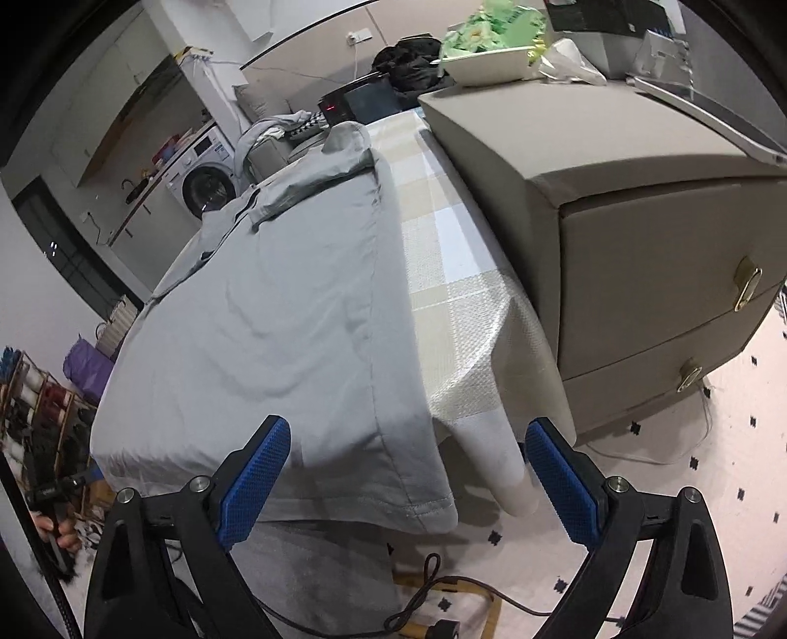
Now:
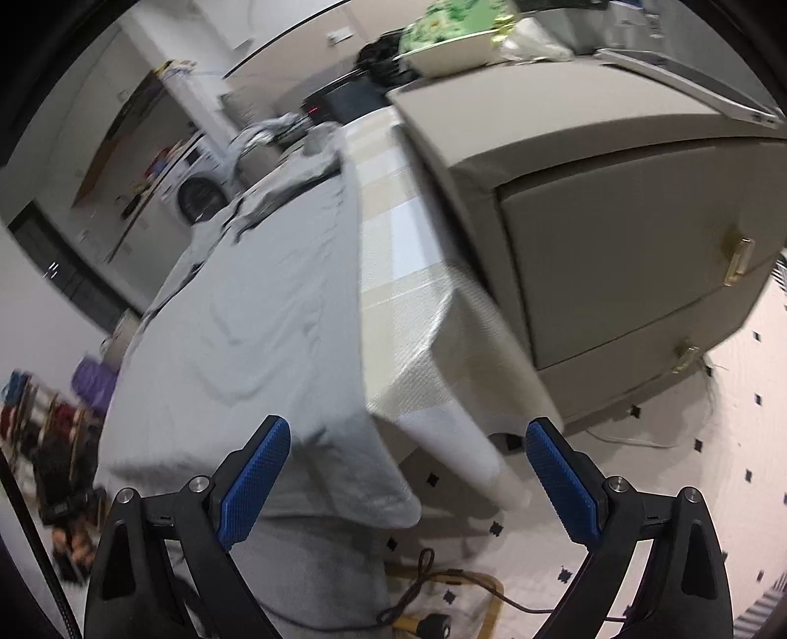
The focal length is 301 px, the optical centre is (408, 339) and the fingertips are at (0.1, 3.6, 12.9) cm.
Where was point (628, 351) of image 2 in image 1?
[640, 368]
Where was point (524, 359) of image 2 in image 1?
[555, 370]
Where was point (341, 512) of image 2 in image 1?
[370, 519]
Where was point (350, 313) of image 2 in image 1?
[405, 312]
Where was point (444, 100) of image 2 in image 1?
[487, 110]
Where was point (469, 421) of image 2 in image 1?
[509, 426]
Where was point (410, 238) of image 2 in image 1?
[460, 243]
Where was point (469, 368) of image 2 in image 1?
[504, 375]
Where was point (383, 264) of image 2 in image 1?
[432, 266]
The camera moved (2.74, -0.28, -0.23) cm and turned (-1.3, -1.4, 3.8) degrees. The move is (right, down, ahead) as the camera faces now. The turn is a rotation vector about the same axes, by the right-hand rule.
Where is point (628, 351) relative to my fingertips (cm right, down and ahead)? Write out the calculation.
In image 1: (640, 368)
Lens distortion: too large to triangulate
Depth: about 20.4 cm
Right of the camera: about 18.6 cm
Down from the camera: about 1.0 cm
Offset = (right, down, depth) - fingertips = (18.6, 1.0, 20.4) - (0.1, 3.6, 12.9) = (18.5, -2.6, 7.5) cm
If I closed now, would that point be between the fingertips? no
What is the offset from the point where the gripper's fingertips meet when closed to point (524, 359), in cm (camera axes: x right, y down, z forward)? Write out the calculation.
In image 1: (555, 370)
Lens distortion: too large to triangulate
Depth: about 17.1 cm
Right of the camera: about 7.0 cm
Down from the camera: about 1.2 cm
Offset = (right, down, depth) - fingertips = (7.0, 1.2, 17.1) - (0.1, 3.6, 12.9) = (6.9, -2.4, 4.2) cm
If I closed now, would that point be between the fingertips? no
